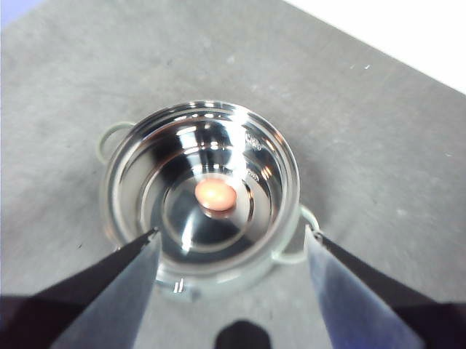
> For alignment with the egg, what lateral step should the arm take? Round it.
Something like 0.03 metres left.
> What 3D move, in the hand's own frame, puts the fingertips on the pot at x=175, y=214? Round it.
It's 0.09 metres left, 0.14 metres down and 0.29 metres forward.
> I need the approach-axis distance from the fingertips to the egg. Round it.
Roughly 0.28 metres ahead of the tips.
